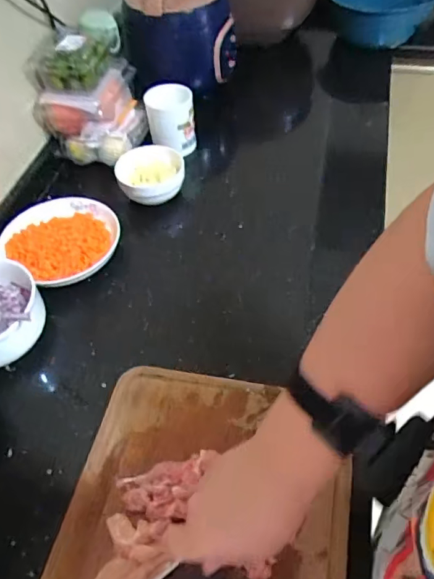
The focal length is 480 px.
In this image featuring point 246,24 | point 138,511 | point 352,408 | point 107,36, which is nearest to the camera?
point 352,408

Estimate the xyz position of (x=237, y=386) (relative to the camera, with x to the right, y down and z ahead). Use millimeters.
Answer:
(24, 115, 563)

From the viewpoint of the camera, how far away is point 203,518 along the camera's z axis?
36.1 cm

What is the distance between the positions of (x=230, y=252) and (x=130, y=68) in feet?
1.412

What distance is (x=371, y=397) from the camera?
1.030 ft

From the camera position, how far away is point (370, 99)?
4.480ft

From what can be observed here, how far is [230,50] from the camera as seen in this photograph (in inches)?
39.47

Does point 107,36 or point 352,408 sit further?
point 107,36

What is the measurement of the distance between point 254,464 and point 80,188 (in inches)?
27.28

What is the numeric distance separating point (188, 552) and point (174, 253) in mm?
478

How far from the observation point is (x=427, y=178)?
5.615ft

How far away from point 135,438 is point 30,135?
594 millimetres

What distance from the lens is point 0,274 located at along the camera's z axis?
27.41 inches

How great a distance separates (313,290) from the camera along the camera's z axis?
73.6 cm

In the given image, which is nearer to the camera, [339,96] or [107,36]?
[107,36]

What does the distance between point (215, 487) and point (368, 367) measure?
0.504 ft

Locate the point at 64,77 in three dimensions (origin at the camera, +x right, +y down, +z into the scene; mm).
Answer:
(-249, -346, 810)

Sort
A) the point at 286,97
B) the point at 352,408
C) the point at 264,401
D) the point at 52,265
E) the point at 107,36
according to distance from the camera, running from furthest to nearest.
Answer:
the point at 286,97, the point at 107,36, the point at 52,265, the point at 264,401, the point at 352,408

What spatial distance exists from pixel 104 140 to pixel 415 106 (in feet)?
3.197

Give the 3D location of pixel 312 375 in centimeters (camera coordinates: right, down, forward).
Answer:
(6.8, 6.1, 33.7)

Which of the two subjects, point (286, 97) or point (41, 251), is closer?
point (41, 251)

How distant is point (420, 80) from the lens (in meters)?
1.276

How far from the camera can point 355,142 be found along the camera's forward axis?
61.11 inches
